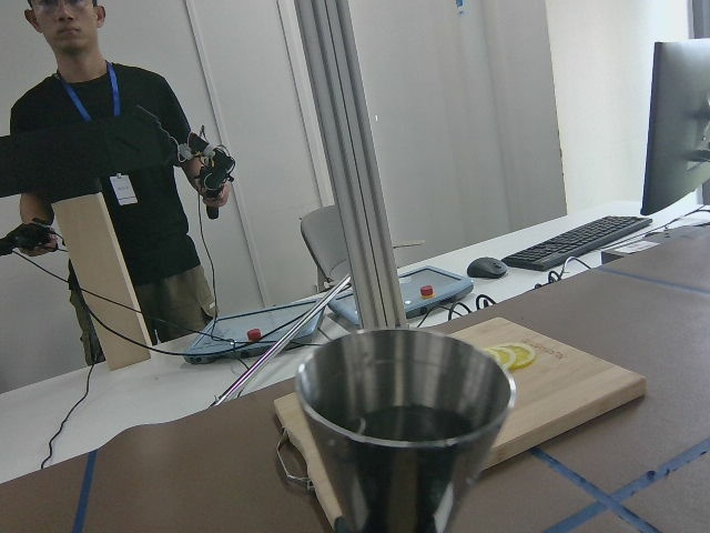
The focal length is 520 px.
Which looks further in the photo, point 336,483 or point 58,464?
point 58,464

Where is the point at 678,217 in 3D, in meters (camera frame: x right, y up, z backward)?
(0.880, 0.143, -1.402)

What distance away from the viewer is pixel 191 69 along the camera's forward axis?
2345 mm

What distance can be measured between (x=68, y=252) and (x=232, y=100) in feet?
4.968

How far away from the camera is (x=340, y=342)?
0.730 feet

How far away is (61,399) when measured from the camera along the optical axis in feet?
3.566

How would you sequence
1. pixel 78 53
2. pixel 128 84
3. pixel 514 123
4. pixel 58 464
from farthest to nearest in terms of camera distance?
pixel 514 123
pixel 128 84
pixel 78 53
pixel 58 464

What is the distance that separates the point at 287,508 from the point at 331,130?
0.430 m

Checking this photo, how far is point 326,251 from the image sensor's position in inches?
83.35

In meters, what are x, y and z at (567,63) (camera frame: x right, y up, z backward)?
(0.950, 0.921, -2.309)

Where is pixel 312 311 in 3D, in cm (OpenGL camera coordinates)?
(-9.2, -9.0, -110.3)

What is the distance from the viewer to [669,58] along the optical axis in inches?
36.17

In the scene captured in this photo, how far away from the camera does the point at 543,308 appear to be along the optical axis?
758 mm

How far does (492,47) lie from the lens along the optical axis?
2.500 meters

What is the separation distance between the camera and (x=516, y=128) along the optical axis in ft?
8.262

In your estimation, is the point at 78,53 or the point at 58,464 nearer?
the point at 58,464

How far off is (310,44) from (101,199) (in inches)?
29.12

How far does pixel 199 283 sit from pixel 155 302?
5.72 inches

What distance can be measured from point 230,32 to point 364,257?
2.083m

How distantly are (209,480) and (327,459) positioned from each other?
1.287 feet

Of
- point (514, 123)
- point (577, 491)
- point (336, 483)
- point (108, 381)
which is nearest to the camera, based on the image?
point (336, 483)

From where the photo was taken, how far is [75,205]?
1109 millimetres

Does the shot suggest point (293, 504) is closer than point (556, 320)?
Yes
